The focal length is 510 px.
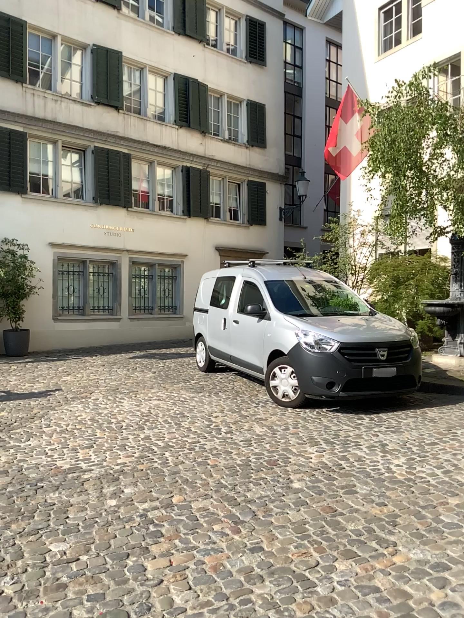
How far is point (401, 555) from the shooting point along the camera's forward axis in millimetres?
2645

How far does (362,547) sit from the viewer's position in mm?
2725

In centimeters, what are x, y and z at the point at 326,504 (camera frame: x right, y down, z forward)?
(59, 125, 325)

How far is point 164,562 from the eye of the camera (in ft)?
8.71

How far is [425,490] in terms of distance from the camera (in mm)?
3412

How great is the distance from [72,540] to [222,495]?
1.00 meters

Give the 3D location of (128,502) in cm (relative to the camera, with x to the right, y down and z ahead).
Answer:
(-69, 129, 339)

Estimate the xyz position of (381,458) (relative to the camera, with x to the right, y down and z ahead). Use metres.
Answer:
(1.17, 1.19, 4.04)

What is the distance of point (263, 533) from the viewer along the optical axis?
2908mm

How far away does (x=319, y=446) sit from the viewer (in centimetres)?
440

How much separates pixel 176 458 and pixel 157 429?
2.76 ft

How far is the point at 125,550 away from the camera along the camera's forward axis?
2.78m

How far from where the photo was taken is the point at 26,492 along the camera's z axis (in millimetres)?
3570

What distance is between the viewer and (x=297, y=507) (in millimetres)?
3232
